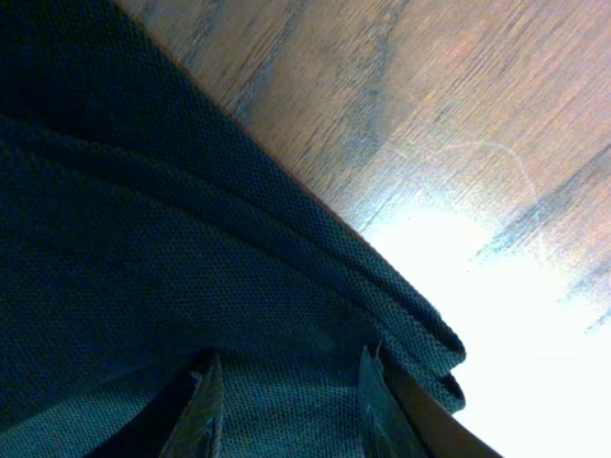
- What's the depth to the clothes @ [74, 215], in millimetres?
- Roughly 82 millimetres from the viewpoint.
- The spot at pixel [185, 288]: less than 50 millimetres from camera? Write 1 for yes and 0 for no.
- 0
- Please tell me the depth of the spot at pixel [120, 159] as seen from the camera. Measure in millimetres.
- The spot at pixel [120, 159] sits about 80 millimetres away.
- depth of the spot at pixel [42, 354]
Measure in millimetres.
- Approximately 88 millimetres.
- Estimate the distance between the camera and the spot at pixel [357, 311]. Measure in millimetres.
- The depth is 93 millimetres.
- Find the distance between the spot at pixel [247, 305] and the camera. Measure in millimetres.
- Looks like 89 millimetres.
- In the actual world, the spot at pixel [185, 288] is how far from the clothes @ [74, 215], in millimetres?
- Close to 27 millimetres.
